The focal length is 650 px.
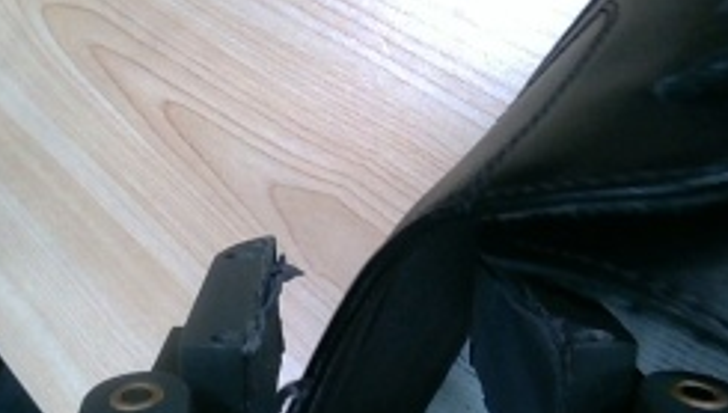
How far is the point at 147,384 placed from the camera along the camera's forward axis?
0.224ft

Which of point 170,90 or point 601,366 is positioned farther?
point 170,90

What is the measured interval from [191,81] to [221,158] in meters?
0.034

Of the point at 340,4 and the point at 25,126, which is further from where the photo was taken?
the point at 25,126

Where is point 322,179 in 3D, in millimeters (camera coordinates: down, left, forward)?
(-8, 14, 206)

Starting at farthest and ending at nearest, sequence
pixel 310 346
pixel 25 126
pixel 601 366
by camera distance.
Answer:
pixel 25 126
pixel 310 346
pixel 601 366

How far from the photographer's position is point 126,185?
0.788 ft

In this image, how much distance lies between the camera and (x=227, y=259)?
0.097 meters

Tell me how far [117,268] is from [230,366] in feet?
0.593

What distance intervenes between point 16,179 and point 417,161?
7.04 inches

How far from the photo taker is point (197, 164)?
22.8 cm

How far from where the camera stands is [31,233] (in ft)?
0.847

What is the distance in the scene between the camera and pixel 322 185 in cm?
20.6

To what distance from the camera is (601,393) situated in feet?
0.236

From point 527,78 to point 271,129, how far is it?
0.272 ft

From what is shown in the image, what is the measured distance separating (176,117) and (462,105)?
0.106m

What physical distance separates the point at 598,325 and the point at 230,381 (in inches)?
1.67

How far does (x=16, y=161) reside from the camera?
0.269m

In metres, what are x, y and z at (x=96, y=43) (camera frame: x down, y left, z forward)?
(-0.066, 0.108, 0.260)

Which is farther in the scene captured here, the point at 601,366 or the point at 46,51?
the point at 46,51

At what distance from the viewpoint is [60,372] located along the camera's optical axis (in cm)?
24.0

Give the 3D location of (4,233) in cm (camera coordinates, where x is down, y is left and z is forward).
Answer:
(1.1, 15.3, 26.5)

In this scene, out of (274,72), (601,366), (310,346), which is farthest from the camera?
(274,72)
